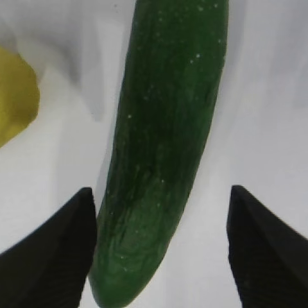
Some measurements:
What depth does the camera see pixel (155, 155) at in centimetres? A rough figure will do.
13
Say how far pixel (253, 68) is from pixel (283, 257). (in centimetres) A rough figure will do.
11
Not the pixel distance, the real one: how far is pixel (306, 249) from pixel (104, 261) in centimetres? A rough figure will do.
9
